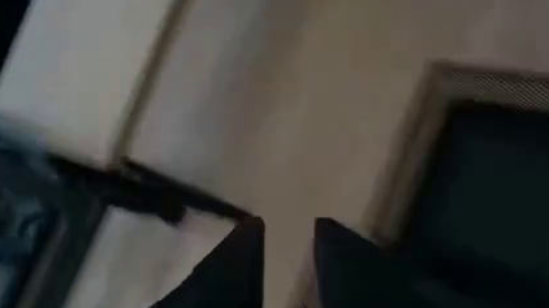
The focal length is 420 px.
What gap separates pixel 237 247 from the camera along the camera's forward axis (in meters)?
0.084

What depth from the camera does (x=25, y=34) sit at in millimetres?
357

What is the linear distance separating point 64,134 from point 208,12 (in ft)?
0.791

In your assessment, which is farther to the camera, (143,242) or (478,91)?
(143,242)

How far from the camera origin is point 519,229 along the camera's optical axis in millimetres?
246

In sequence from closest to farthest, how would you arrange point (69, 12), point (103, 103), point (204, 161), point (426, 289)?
point (426, 289) → point (103, 103) → point (69, 12) → point (204, 161)

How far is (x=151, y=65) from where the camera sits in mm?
250

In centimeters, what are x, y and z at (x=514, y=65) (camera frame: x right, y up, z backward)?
(15.0, 5.5, -27.4)

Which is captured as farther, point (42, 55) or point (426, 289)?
point (42, 55)

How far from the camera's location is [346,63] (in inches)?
13.47

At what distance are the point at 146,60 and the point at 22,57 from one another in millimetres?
172

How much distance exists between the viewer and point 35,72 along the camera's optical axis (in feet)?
1.065

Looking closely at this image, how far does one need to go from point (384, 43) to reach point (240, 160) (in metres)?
0.152

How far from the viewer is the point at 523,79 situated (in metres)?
0.269

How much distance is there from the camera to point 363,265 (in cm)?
7.8

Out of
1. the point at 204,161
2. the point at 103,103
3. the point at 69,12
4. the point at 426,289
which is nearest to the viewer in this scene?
the point at 426,289

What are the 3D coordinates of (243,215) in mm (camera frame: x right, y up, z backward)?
(-26, -51, -352)

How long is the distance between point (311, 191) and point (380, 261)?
9.65 inches

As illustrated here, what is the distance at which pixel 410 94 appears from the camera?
12.01 inches

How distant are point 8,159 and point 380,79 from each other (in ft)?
0.864

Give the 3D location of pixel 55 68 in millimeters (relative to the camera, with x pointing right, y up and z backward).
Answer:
(-165, 64, -306)

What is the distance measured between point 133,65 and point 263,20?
0.190 metres

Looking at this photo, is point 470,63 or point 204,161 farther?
point 204,161
